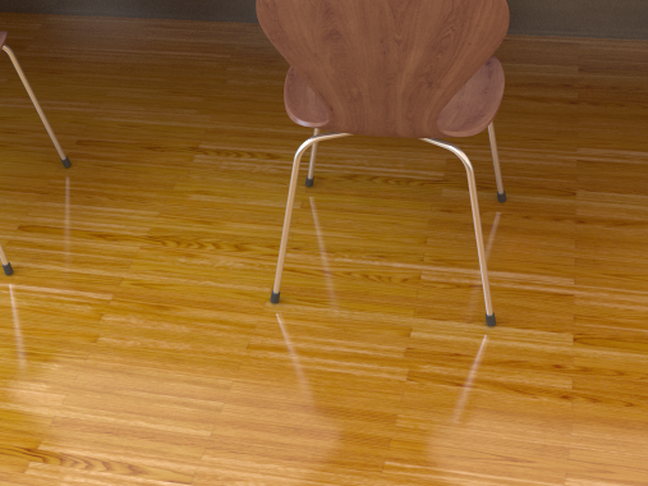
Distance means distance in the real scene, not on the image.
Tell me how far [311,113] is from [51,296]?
66 centimetres

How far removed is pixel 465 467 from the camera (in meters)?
1.91

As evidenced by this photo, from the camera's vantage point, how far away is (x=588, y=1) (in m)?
2.79

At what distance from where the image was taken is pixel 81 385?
2065 mm

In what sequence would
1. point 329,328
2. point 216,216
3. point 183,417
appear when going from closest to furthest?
point 183,417, point 329,328, point 216,216

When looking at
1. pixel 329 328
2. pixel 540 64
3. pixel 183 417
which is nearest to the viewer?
pixel 183 417

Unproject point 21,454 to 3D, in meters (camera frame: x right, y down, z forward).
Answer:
(-0.53, 0.37, 1.95)

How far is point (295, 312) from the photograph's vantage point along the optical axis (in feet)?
7.17

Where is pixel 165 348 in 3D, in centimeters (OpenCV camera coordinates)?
(-30, 20, 213)

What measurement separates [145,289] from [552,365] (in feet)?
2.60

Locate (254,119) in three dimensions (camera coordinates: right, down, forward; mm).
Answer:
(-163, -291, 2663)

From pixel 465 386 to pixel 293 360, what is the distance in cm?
31

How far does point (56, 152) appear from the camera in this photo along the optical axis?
2598mm

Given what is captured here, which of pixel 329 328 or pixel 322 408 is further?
pixel 329 328

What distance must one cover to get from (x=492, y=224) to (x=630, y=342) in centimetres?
39

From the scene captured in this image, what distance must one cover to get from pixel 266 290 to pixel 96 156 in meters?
0.61

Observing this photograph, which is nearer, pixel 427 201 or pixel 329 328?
pixel 329 328

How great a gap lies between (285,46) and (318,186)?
672 millimetres

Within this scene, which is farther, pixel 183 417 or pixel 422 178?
pixel 422 178

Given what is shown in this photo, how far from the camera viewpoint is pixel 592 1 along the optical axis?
2792 millimetres

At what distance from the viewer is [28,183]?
2.52 m

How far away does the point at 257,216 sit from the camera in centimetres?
240

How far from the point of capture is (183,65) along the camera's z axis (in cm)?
285
